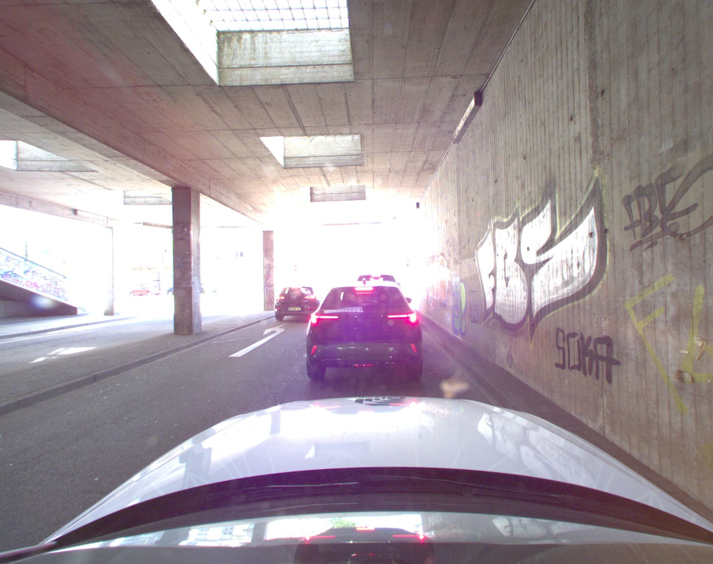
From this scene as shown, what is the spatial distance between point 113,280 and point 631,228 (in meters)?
20.2

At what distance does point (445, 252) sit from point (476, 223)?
2.68 meters

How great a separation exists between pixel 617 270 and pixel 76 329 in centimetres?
1591

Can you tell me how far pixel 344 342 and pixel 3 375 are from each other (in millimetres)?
5466

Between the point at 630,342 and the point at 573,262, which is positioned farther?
the point at 573,262

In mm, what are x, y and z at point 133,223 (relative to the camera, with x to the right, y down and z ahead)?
(-12021, -3113, 17572)

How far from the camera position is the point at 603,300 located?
262 centimetres

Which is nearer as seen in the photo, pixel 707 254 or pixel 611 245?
pixel 707 254

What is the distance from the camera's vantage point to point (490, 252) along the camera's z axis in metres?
5.25

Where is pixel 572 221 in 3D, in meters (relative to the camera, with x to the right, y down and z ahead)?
(2.22, -0.61, 3.02)

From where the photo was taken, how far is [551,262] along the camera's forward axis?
11.1 ft

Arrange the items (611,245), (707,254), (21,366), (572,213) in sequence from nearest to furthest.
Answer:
(707,254), (611,245), (572,213), (21,366)

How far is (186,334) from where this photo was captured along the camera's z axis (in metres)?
8.82

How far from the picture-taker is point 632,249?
2.31 metres

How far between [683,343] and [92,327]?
642 inches

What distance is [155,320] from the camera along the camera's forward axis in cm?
1462

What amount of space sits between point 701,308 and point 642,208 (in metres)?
0.82

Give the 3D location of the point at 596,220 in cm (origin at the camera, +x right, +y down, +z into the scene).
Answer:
(220, -55, 267)

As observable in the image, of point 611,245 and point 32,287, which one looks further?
point 32,287

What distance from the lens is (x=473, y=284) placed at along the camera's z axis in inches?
246

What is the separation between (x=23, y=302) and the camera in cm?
1587

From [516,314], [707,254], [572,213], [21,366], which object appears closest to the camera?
[707,254]

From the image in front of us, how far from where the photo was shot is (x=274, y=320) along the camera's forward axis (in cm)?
1247
